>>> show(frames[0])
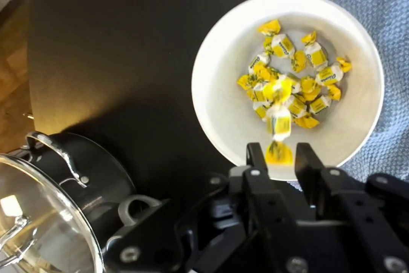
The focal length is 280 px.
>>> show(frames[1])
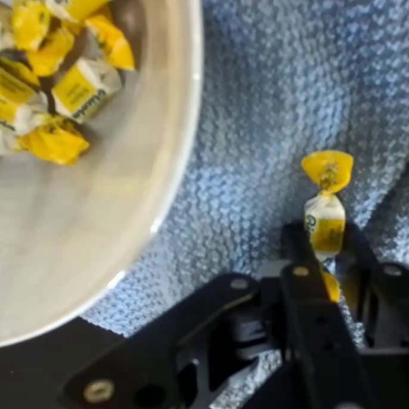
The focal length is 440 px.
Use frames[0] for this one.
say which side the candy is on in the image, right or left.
right
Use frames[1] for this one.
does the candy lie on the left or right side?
left
